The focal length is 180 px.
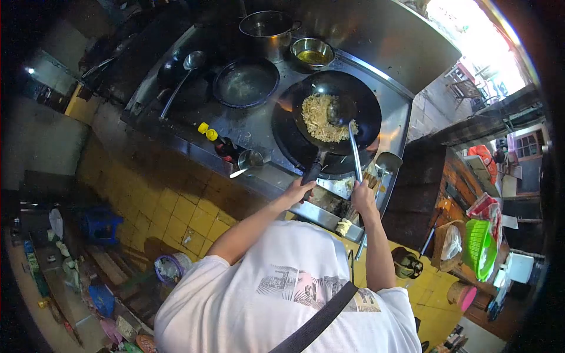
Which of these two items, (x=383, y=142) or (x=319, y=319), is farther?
(x=383, y=142)

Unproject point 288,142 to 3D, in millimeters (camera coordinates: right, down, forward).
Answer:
(45, -179, 722)

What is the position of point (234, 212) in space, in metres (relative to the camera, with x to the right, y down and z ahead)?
(-0.361, 0.223, 1.476)

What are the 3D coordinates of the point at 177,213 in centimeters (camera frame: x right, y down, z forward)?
(-92.7, 25.0, 148.6)

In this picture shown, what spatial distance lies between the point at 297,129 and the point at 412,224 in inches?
28.08

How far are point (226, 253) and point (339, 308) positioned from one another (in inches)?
10.44

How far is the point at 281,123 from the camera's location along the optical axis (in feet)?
2.368

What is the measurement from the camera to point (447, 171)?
23.43 inches

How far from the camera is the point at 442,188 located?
1.920ft

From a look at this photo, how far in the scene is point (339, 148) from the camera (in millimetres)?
670

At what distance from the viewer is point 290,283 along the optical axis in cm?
21.6

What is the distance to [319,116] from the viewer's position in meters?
0.687

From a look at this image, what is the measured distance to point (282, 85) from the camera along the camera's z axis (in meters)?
0.773

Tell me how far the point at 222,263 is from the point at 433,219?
855 millimetres

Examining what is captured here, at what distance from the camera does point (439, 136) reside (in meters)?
0.629

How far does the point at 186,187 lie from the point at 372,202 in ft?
5.011

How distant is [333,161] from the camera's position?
65.7 centimetres

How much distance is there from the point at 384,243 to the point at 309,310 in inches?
12.47

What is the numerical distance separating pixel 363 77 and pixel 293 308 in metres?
1.002
